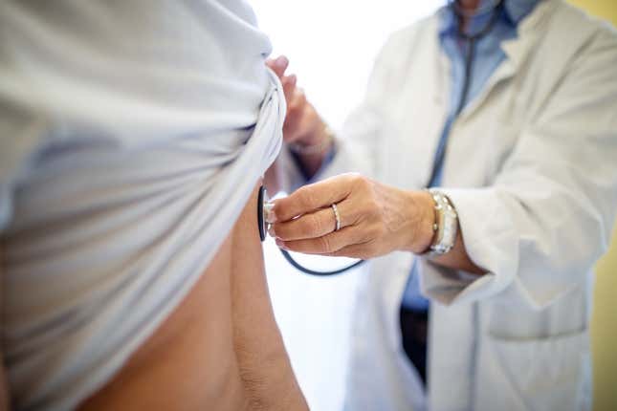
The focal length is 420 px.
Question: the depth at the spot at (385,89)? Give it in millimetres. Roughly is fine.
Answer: 524mm

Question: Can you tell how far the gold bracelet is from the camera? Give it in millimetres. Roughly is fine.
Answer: 467mm

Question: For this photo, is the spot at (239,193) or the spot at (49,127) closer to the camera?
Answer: the spot at (49,127)

